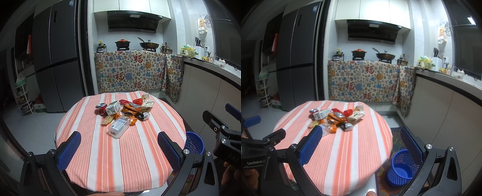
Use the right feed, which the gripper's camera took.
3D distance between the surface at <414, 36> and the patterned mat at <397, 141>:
153.4 cm
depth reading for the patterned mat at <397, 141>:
93.2 cm
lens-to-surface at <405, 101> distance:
104.1 cm
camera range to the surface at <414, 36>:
101.1 cm
